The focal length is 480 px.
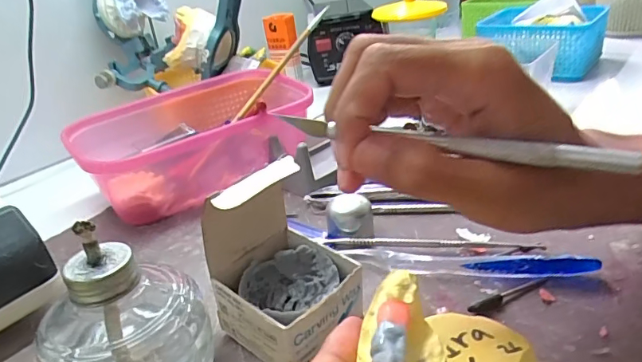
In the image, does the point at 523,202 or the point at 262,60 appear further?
the point at 262,60

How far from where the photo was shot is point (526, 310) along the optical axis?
24.5 centimetres

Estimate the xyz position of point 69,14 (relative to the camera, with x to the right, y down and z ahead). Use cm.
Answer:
(-25.2, -16.7, 48.1)

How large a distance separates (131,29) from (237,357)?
1.291 feet

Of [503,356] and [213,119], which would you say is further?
[213,119]

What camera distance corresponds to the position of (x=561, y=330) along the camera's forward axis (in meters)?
0.230

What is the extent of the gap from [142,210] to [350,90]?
239 mm

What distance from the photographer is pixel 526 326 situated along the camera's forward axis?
235mm

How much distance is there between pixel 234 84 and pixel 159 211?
0.162 metres

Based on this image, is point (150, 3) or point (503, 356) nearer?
point (503, 356)

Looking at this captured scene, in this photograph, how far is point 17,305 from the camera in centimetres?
25.9

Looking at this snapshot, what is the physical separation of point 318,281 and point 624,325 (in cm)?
14.8

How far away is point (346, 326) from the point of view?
0.545ft

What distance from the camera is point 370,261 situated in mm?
288

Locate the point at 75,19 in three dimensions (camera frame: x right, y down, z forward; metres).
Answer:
(-0.250, -0.164, 0.487)

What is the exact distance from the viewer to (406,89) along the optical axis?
0.178m

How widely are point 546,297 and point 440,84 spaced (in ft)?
0.465

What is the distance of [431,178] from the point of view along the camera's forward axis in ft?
0.563

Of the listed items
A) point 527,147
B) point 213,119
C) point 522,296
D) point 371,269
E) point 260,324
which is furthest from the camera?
point 213,119

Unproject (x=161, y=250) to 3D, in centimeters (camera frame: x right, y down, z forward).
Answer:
(-11.1, 4.8, 33.3)

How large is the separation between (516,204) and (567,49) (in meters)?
0.424

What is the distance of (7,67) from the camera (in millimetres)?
518

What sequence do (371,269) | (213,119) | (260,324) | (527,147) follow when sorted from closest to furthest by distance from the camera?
(527,147), (260,324), (371,269), (213,119)
